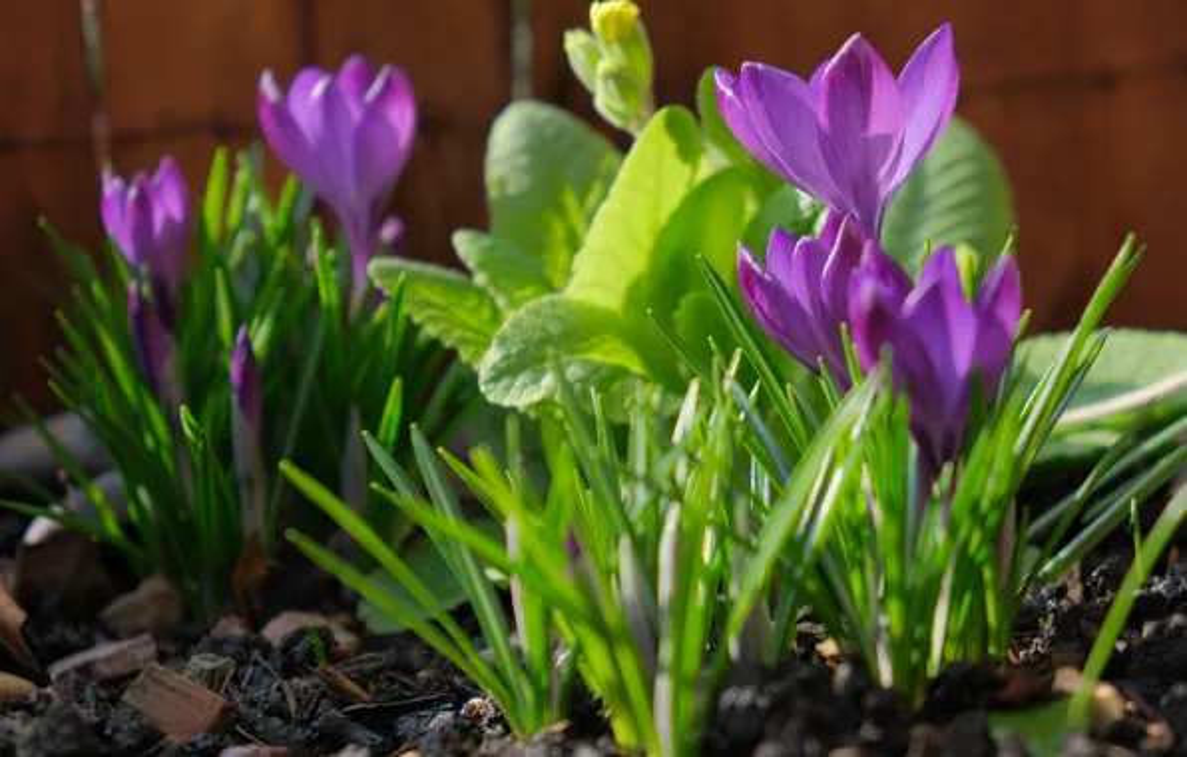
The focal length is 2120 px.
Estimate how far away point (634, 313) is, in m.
0.499
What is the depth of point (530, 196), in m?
0.572
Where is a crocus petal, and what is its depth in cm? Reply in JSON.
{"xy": [861, 128], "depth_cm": 38.4}
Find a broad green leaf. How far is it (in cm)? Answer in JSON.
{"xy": [638, 214], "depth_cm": 49.7}
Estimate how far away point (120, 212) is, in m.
0.531
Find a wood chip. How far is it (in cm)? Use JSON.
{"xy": [176, 704], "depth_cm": 41.6}
